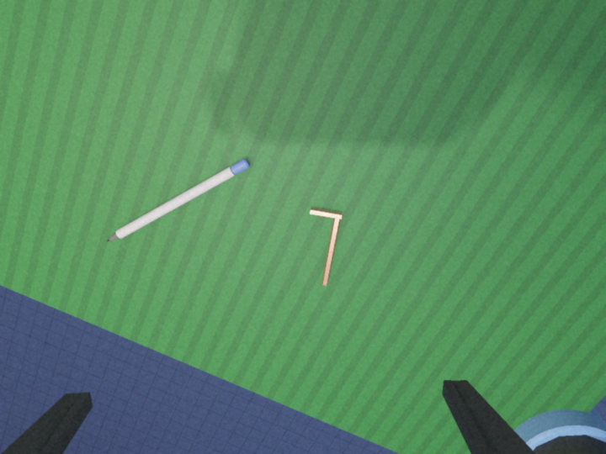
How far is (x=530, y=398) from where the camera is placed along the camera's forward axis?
1.193 ft

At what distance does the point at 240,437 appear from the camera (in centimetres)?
129.0

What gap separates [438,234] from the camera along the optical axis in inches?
12.54

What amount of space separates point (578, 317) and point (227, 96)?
0.308m

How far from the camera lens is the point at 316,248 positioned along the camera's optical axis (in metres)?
0.330

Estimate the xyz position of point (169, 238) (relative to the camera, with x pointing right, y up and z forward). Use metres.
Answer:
(-0.103, -0.009, 0.337)

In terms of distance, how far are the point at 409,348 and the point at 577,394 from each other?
14.4 centimetres

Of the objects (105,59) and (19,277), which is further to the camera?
(19,277)

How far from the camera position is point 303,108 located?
29.4 cm

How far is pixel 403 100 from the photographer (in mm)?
287

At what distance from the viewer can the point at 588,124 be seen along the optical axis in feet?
0.930

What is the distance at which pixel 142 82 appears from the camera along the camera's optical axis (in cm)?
29.7

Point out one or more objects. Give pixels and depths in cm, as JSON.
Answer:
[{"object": "hex key", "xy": [332, 240], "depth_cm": 32.2}, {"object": "pen", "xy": [181, 199], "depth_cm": 31.7}]

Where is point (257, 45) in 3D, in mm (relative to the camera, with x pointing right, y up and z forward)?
(-29, 117, 282)

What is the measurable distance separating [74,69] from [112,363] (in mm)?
1120

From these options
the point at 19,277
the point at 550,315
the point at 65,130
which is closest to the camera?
the point at 65,130

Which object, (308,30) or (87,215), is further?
(87,215)

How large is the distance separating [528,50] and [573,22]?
2.9 cm
